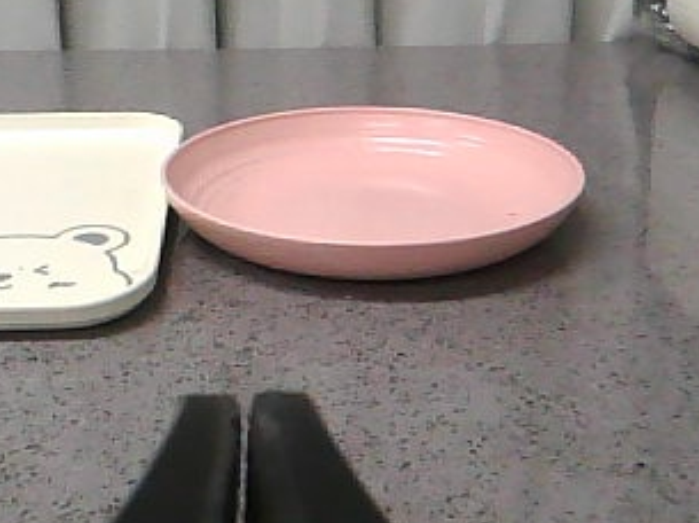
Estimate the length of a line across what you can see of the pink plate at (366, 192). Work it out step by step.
True size ≈ 18.7 cm
Edges: (168, 192), (578, 192)
Size in pixels = 578 - 168 = 410 px
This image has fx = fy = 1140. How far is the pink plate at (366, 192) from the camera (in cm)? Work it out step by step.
Depth = focal length × true size / size in pixels = 1140 × 18.7 / 410 = 52.0 cm
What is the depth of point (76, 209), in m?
0.562
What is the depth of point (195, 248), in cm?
52.0
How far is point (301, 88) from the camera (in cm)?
79.6
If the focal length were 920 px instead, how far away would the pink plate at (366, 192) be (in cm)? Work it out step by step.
Depth = focal length × true size / size in pixels = 920 × 18.7 / 410 = 42.0 cm
